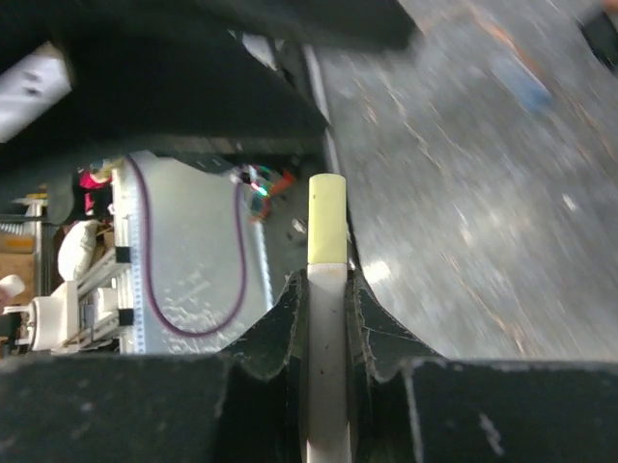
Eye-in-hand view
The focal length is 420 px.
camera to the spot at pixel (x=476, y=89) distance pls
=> Roughly 27.0cm from the viewpoint.
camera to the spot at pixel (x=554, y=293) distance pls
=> Roughly 22.6cm from the viewpoint.
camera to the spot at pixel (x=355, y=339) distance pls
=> Roughly 8.9cm from the viewpoint.
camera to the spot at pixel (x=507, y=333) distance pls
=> Roughly 24.5cm from the viewpoint.
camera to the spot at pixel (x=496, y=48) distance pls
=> Roughly 26.1cm from the viewpoint.
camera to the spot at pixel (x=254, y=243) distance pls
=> Roughly 45.4cm from the viewpoint.
